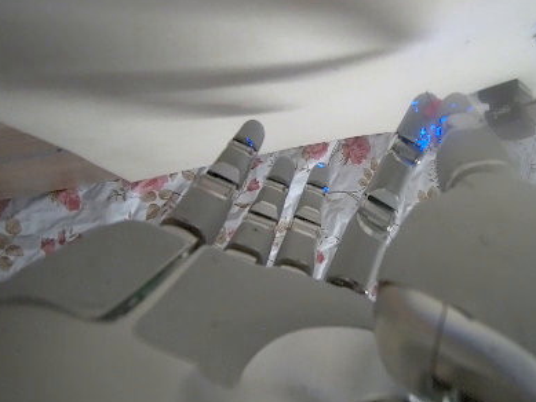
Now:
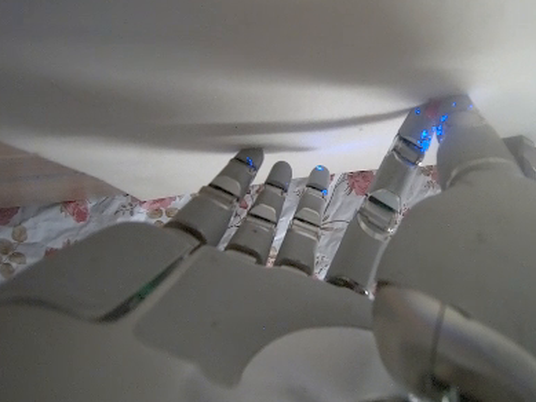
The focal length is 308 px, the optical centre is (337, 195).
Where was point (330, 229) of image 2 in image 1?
[328, 200]
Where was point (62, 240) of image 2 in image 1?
[57, 230]
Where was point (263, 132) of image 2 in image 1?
[230, 78]
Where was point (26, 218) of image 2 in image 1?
[18, 210]
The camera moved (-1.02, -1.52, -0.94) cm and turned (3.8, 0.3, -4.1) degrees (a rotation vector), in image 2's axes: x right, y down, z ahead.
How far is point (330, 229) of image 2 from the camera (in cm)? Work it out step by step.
Match in image 1: (328, 200)
Lens distortion: small
Corrected for the turn = (328, 200) rotated by (-3.8, -0.3, 4.1) degrees = (325, 220)
Shift in y = 220 − 229 = -9 px, too small to triangulate
Depth ≈ 62.4 cm
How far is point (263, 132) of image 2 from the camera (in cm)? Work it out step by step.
Match in image 1: (230, 78)
Lens distortion: small, but non-square pixels can throw off triangulation
Depth ≈ 15.7 cm
